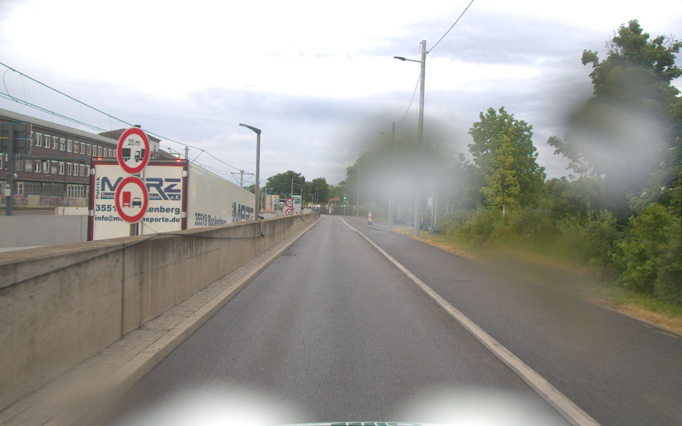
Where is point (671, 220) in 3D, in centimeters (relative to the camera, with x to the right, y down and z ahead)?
(647, 20, 1141)

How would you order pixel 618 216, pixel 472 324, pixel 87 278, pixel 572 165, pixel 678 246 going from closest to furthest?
pixel 87 278
pixel 472 324
pixel 678 246
pixel 618 216
pixel 572 165

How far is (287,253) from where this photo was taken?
19546 millimetres

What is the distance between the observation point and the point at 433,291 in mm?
10607

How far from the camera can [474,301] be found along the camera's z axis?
9.49 meters

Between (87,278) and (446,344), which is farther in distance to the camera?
(446,344)

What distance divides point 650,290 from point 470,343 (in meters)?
7.06

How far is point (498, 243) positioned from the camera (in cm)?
2400

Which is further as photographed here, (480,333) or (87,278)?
(480,333)

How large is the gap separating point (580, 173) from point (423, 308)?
2019 centimetres

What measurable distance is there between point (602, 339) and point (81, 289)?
558cm

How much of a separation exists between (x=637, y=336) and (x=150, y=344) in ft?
19.1

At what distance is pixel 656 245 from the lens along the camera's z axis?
1170cm

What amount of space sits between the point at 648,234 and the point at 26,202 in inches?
3253

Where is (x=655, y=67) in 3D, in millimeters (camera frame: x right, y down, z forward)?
(11099, -4856, 20615)

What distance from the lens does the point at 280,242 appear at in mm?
23669

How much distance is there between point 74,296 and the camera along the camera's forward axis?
484 centimetres

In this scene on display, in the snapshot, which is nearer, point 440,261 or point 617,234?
point 617,234

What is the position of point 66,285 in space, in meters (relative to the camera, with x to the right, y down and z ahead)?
(-2.29, 0.59, 4.70)

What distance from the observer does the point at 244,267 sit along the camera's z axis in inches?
531

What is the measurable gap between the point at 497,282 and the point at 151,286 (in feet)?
24.7

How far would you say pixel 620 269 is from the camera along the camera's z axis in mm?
13537

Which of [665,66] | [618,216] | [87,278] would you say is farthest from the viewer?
[665,66]
